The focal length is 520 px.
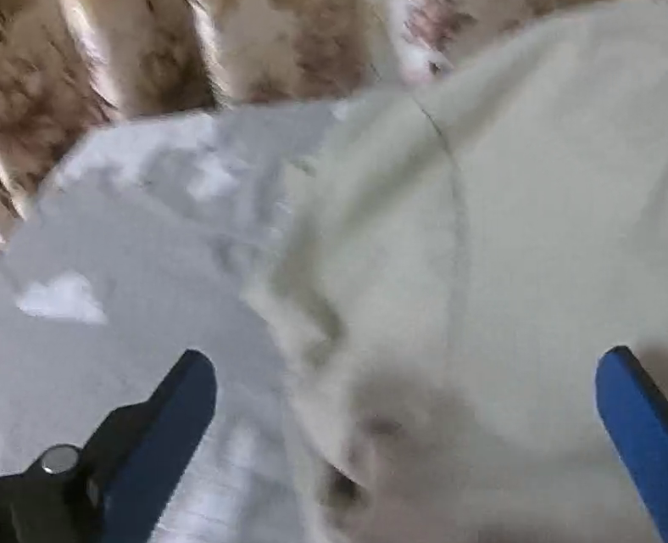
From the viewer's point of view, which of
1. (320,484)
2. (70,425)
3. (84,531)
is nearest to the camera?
(84,531)

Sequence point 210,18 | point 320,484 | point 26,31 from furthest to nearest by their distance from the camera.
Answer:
point 26,31
point 210,18
point 320,484

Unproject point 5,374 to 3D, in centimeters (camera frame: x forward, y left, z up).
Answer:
(26.5, 19.9, -6.7)

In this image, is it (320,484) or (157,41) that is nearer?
(320,484)

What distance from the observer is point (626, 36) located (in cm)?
17.7

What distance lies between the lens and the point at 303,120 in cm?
39.6

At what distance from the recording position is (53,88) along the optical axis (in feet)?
1.60

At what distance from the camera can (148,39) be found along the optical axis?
45.4 centimetres

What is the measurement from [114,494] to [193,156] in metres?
0.35

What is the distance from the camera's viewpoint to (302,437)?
0.703 ft

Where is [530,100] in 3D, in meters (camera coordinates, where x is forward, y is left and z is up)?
(0.187, -0.077, 0.067)

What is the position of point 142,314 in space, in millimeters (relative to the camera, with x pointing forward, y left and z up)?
(281, 108, -26)

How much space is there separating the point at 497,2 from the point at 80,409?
40.2cm

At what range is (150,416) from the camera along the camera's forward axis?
8.9 centimetres

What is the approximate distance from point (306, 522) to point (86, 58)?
17.48 inches

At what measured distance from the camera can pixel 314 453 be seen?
0.682 ft

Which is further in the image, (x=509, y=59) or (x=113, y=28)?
(x=113, y=28)

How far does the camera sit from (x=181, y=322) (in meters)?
0.27

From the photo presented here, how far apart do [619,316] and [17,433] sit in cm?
28.4

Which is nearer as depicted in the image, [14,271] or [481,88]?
[481,88]

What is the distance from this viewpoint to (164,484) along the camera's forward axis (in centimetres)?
8.6

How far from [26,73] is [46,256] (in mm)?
261

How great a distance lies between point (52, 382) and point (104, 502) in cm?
22.5
